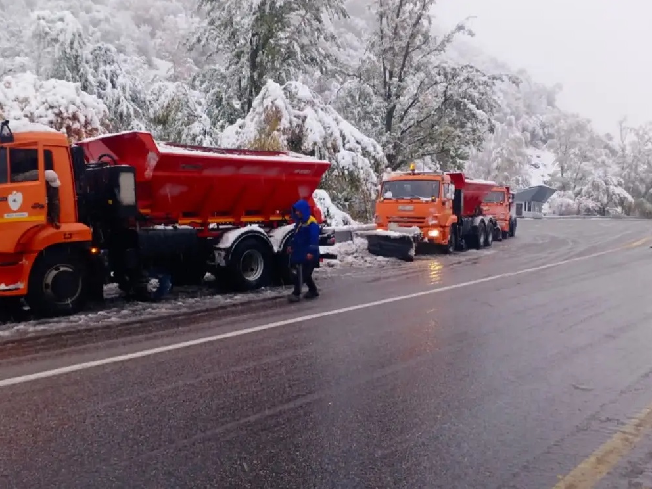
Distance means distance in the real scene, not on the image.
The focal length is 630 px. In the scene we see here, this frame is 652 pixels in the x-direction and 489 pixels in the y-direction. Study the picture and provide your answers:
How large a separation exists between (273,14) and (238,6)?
1.50 meters

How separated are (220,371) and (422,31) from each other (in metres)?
28.7

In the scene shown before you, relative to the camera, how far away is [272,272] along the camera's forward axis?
482 inches

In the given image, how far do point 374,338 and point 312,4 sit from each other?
2086 cm

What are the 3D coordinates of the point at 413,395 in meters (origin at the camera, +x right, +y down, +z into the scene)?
(0.72, 1.25, 5.26)

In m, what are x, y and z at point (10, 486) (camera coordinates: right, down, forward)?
(-1.76, 1.36, 3.48)

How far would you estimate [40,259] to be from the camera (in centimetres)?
875

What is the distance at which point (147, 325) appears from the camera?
8.15 m

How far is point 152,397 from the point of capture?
5.08 metres

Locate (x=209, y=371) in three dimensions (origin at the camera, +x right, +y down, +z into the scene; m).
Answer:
(-1.09, 1.19, 5.87)

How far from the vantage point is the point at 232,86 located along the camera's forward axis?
1001 inches

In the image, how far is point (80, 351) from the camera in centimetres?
663

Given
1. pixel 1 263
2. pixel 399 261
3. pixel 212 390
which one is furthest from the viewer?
pixel 399 261

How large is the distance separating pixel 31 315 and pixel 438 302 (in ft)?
20.0

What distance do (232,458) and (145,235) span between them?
6851mm

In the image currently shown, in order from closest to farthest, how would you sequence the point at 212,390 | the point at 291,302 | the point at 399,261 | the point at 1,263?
the point at 212,390 < the point at 1,263 < the point at 291,302 < the point at 399,261

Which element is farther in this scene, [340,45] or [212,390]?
[340,45]

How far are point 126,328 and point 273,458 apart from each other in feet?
14.9

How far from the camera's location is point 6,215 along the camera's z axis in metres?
8.32

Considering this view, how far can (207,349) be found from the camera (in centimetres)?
676

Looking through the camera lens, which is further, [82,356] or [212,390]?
[82,356]

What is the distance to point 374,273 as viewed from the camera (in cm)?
1423
